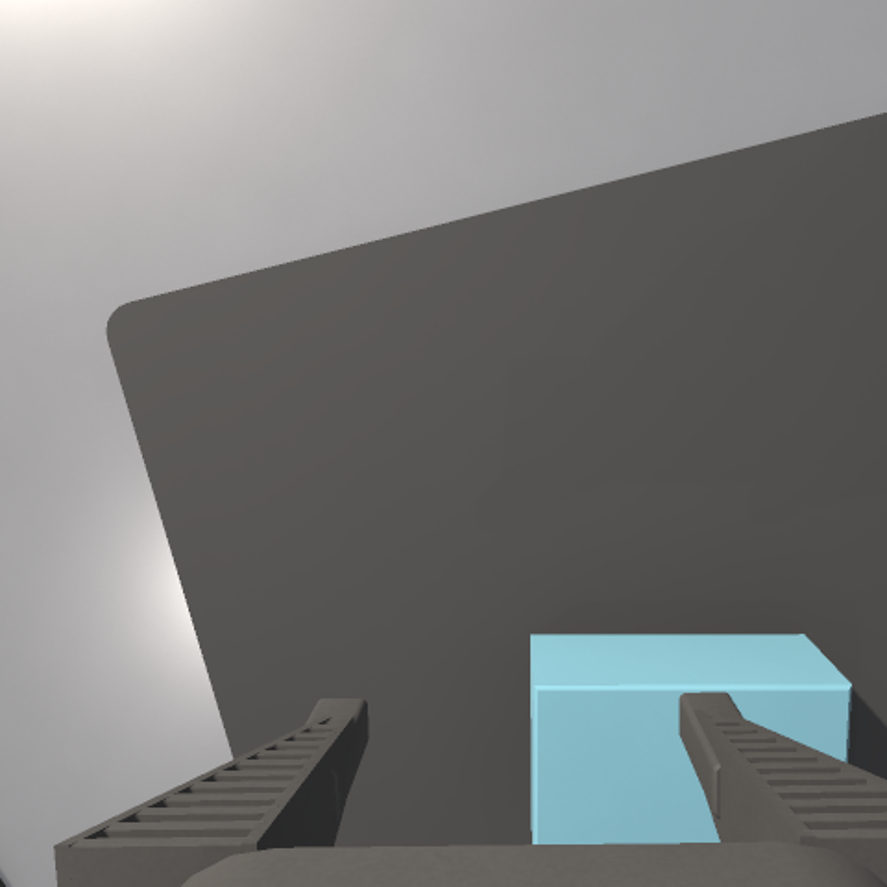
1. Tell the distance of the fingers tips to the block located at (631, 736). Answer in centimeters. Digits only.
5.6
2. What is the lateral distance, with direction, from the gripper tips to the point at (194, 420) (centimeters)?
9.2 left
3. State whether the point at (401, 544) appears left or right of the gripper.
left
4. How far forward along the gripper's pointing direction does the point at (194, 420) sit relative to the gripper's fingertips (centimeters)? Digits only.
7.6
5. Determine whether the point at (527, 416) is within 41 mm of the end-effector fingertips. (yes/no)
no
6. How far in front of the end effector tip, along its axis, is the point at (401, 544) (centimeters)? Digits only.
7.8
